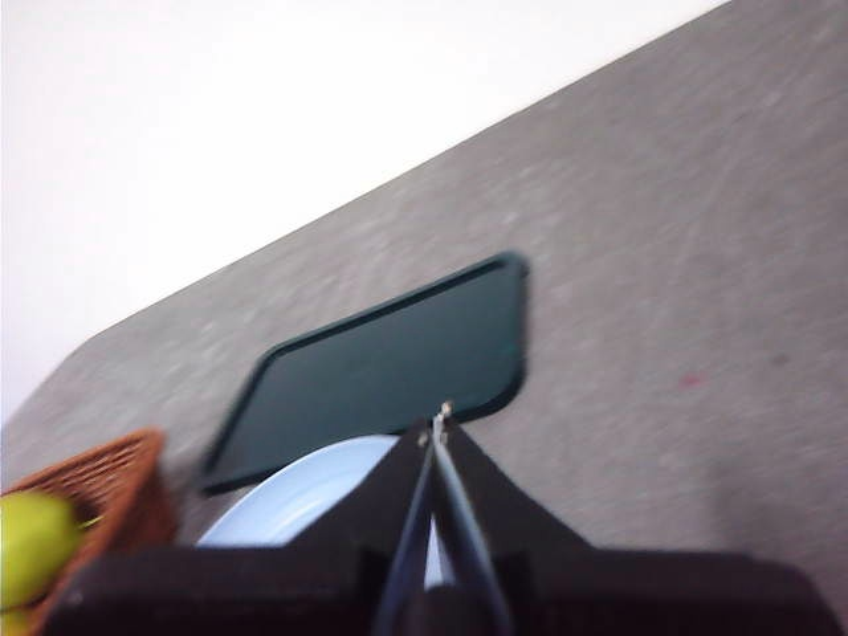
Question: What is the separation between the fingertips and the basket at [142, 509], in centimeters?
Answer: Estimated at 32.6cm.

